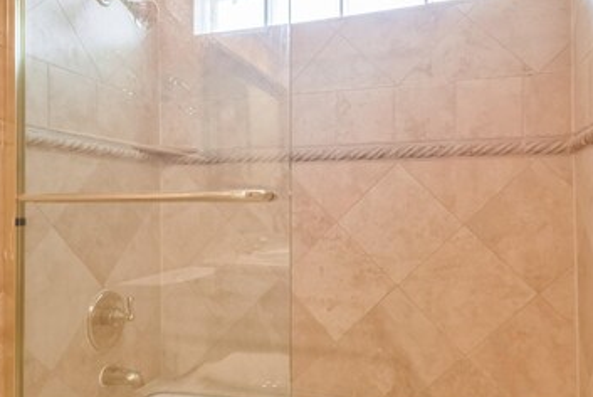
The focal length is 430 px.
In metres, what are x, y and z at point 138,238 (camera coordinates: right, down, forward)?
(-0.51, 0.13, 1.38)

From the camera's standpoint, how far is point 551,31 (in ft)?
4.82

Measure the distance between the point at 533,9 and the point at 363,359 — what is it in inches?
53.1

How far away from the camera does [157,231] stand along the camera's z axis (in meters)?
1.36

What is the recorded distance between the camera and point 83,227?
131 centimetres

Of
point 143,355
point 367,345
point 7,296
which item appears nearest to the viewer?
point 7,296

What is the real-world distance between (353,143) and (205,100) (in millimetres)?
595

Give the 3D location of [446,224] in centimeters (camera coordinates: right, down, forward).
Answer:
(52, 9, 153)

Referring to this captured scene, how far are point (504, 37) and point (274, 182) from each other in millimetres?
980

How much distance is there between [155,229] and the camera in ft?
4.48

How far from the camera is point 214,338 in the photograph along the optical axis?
1.30 metres

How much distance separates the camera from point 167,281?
137 cm

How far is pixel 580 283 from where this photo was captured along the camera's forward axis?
4.51 feet

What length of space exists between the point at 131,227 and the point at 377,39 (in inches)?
43.6

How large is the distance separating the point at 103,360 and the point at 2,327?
307mm

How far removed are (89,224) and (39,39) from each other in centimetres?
55

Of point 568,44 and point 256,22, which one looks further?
point 568,44

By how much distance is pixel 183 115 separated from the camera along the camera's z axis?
1.35 m

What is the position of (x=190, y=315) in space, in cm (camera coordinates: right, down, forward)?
(-33, 37, 134)

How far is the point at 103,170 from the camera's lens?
4.47 feet

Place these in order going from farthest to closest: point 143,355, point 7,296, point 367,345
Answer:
1. point 367,345
2. point 143,355
3. point 7,296

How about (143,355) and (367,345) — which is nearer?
(143,355)

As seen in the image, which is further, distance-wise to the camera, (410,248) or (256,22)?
(410,248)
